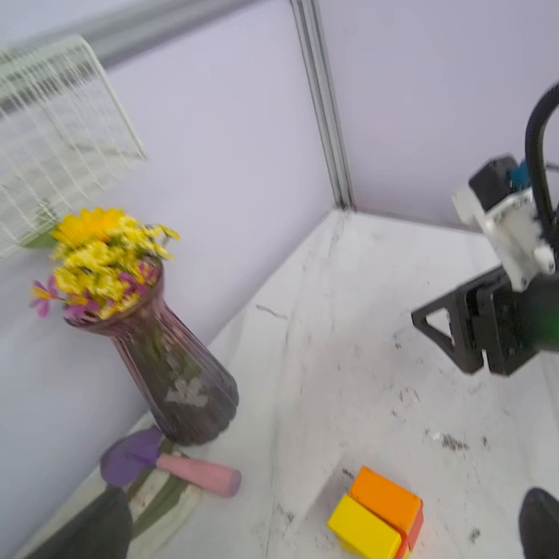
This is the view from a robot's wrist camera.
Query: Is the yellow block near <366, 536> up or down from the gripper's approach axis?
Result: down
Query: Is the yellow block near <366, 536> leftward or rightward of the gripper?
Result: right
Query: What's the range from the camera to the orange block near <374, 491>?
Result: 13.6 inches
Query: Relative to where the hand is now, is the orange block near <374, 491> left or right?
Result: right
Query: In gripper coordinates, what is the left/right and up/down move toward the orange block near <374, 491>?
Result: 1.7 inches right and 8.4 inches down
